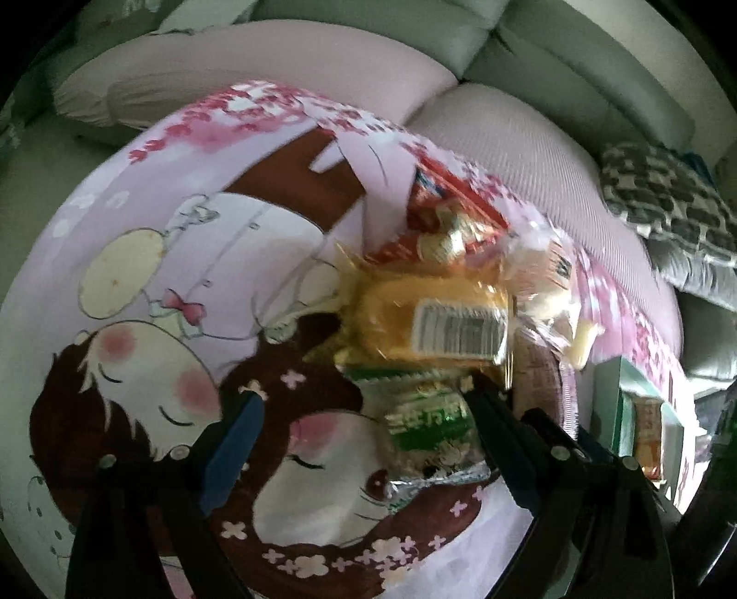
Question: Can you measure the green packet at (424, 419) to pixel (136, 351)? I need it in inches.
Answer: 6.1 in

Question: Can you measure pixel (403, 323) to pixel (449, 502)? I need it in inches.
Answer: 4.3 in

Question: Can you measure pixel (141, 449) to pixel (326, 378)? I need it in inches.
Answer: 4.4 in

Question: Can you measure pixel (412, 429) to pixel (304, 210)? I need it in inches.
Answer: 5.6 in

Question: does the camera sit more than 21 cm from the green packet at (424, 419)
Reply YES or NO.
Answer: NO

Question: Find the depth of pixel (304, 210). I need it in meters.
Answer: That's 0.166 m.

